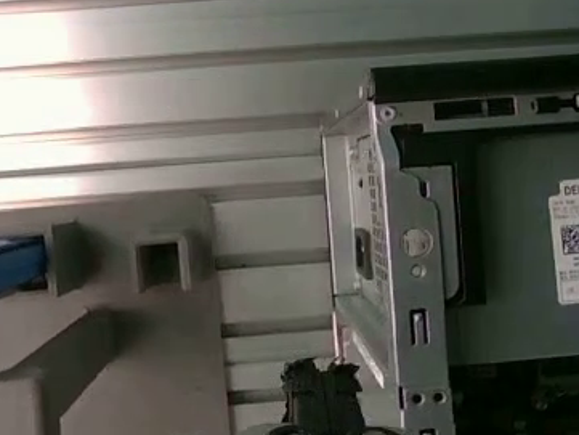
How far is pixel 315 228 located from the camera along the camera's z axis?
1.227ft

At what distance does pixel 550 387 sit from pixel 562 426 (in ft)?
0.079

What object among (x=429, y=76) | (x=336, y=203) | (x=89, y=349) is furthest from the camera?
(x=336, y=203)

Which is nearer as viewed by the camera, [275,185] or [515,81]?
[515,81]

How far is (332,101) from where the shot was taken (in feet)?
1.213

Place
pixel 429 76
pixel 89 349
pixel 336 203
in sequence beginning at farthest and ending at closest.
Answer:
pixel 336 203 > pixel 89 349 > pixel 429 76

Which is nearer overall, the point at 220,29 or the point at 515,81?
the point at 515,81

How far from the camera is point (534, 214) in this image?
0.717ft

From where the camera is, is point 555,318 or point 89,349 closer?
point 555,318

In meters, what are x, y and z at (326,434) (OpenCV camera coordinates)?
(0.007, 0.042, 0.128)

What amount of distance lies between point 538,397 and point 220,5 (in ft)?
0.936

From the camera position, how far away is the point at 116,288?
0.365m

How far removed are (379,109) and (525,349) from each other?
0.096 metres

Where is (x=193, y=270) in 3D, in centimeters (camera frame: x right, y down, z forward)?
(-5.1, 2.8, 33.7)

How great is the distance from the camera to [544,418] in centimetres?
36.4

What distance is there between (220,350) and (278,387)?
41 mm

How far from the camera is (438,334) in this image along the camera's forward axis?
0.205 m

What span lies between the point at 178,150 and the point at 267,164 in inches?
2.06

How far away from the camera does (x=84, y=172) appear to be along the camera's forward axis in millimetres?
366

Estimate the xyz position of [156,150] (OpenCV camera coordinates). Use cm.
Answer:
(-7.8, -3.9, 36.7)

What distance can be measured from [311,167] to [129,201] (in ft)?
0.353

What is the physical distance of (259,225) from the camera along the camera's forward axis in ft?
1.222

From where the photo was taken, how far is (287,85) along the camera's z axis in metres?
0.368
